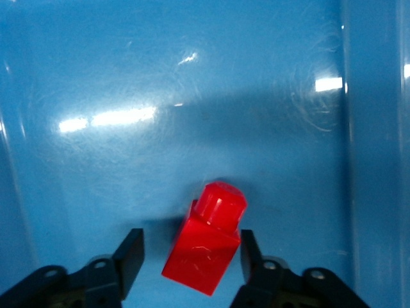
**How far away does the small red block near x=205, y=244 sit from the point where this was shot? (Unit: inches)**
5.3in

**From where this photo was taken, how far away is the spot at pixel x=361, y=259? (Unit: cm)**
15.9cm

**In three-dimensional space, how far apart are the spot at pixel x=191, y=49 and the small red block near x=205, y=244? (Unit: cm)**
11.1cm

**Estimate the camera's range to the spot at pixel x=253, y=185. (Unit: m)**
0.157m

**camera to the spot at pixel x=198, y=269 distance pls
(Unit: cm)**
13.6cm

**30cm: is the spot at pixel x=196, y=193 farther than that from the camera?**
No

